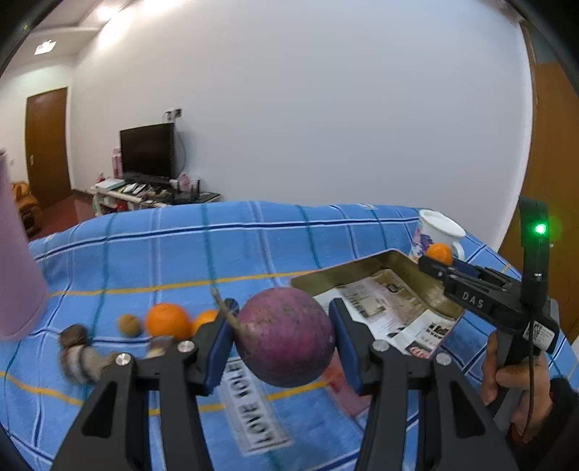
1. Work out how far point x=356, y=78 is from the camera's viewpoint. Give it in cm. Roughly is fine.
about 91 centimeters
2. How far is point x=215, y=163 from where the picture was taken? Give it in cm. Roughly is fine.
about 145 centimeters
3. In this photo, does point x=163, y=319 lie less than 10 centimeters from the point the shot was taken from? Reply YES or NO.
NO
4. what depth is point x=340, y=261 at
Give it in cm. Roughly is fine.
about 35 centimeters
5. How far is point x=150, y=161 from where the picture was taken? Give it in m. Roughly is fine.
about 1.48 meters
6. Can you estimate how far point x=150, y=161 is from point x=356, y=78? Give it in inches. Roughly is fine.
about 63 inches
